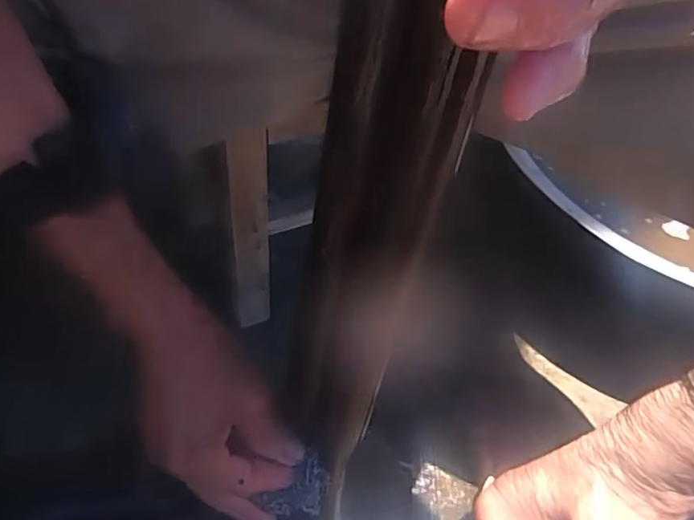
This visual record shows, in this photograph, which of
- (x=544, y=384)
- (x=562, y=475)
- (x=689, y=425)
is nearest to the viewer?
(x=689, y=425)

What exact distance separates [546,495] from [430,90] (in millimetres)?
313

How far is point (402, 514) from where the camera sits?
43.3 centimetres

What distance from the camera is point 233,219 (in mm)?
425

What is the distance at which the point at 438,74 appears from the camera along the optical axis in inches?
6.07

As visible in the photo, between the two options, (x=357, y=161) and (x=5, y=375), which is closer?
(x=357, y=161)

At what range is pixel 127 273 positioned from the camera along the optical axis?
261 mm

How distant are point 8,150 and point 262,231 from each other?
240 mm

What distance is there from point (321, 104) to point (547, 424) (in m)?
0.385

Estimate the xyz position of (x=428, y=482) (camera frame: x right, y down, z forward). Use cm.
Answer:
(6.8, 18.7, 45.6)

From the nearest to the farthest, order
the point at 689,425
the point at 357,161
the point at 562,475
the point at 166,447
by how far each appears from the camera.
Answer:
the point at 357,161 → the point at 166,447 → the point at 689,425 → the point at 562,475

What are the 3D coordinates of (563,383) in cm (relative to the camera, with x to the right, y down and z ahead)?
(21.5, 12.3, 54.2)

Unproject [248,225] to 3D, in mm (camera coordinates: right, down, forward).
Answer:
(-80, -28, 437)

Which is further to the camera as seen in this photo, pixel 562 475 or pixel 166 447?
pixel 562 475

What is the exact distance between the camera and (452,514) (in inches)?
17.30

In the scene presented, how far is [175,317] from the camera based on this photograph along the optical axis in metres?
0.268

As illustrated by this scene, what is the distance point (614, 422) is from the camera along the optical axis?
348 millimetres

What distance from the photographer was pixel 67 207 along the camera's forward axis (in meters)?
0.240

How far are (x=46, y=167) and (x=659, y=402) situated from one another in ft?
1.159

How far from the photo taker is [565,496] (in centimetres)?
35.3

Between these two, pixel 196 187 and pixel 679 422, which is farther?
pixel 196 187

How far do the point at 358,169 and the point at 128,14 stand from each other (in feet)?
0.559

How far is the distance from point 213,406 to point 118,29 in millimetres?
200
